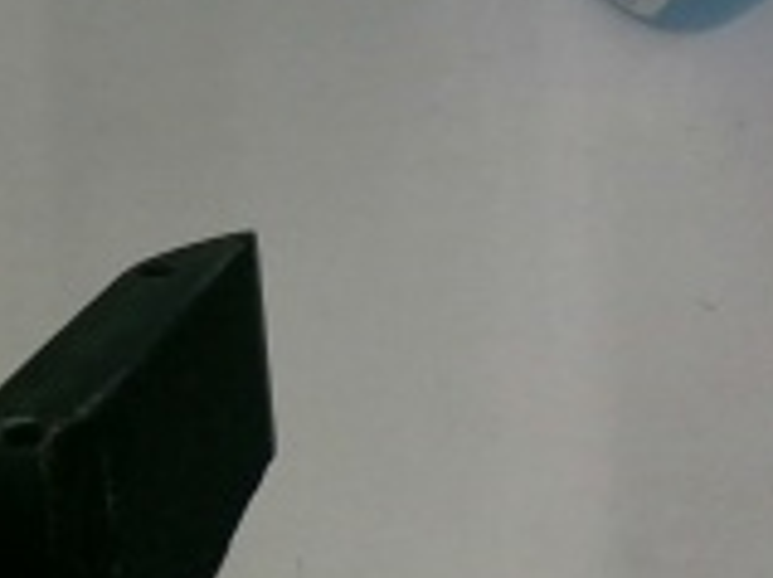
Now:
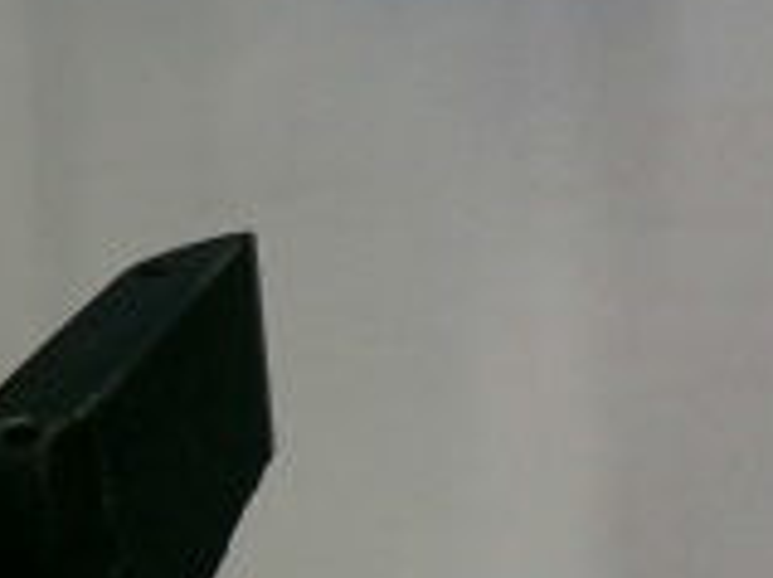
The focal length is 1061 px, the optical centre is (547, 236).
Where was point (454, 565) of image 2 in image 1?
[357, 488]
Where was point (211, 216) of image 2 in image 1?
[118, 138]
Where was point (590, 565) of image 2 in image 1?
[492, 489]
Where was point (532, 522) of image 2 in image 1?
[434, 445]
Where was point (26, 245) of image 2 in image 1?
out of view
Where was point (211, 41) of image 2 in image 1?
out of view
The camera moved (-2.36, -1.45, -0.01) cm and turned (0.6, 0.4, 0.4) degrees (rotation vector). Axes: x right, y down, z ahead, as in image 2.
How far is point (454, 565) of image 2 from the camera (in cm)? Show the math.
Match in image 1: (357, 488)
Lens distortion: small
Corrected for the turn = (357, 488) rotated by (-0.6, -0.4, -0.4) degrees = (351, 501)
Disparity in x = 351 − 454 = -103 px
Pixels from centre = 351 − 547 = -196 px
Depth = (focal length × move right − pixels from centre × move ahead) ÷ disparity = (1061 × (-2.36) − (-196) × (-0.01)) ÷ (-103) = (-2503.96 − 1.96) ÷ (-103) = -2505.92 ÷ (-103) = 24.3 cm
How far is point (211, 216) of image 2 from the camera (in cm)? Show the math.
Match in image 1: (118, 138)
Lens distortion: small
Corrected for the turn = (118, 138) rotated by (-0.6, -0.4, -0.4) degrees = (109, 152)
Disparity in x = 109 − 211 = -102 px
Pixels from centre = 109 − 547 = -438 px
Depth = (focal length × move right − pixels from centre × move ahead) ÷ disparity = (1061 × (-2.36) − (-438) × (-0.01)) ÷ (-102) = (-2503.96 − 4.38) ÷ (-102) = -2508.34 ÷ (-102) = 24.6 cm
